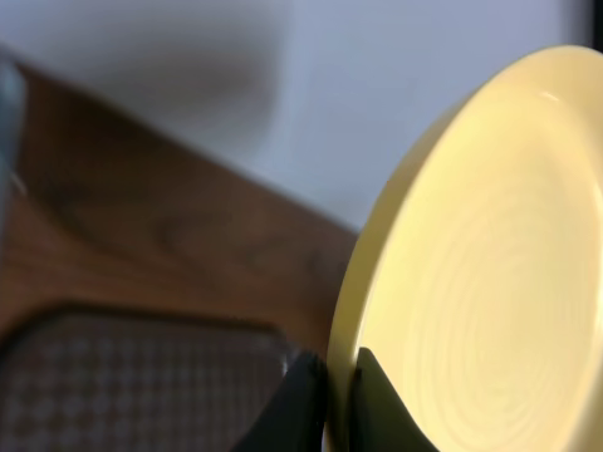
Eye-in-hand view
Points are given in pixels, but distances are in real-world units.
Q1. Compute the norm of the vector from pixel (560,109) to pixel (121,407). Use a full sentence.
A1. The estimated distance from pixel (121,407) to pixel (560,109) is 31.9 centimetres.

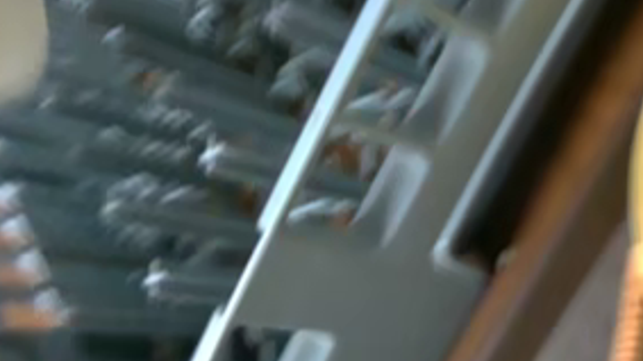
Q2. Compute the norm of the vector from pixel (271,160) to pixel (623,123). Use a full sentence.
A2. The estimated distance from pixel (623,123) to pixel (271,160) is 12.6 centimetres.

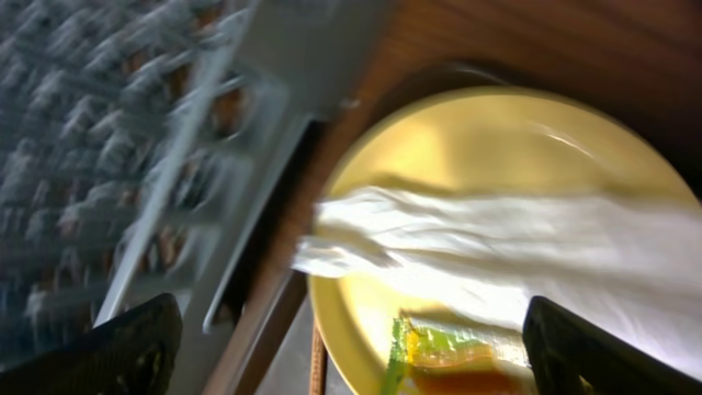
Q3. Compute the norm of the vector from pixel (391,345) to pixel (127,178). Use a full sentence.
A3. The estimated distance from pixel (127,178) to pixel (391,345) is 22.6 centimetres.

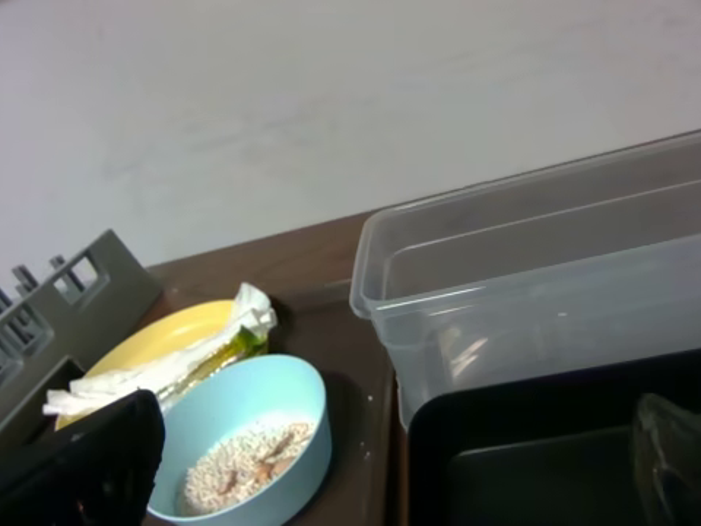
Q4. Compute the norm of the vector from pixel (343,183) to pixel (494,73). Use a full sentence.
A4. The estimated distance from pixel (494,73) to pixel (343,183) is 22.5 centimetres.

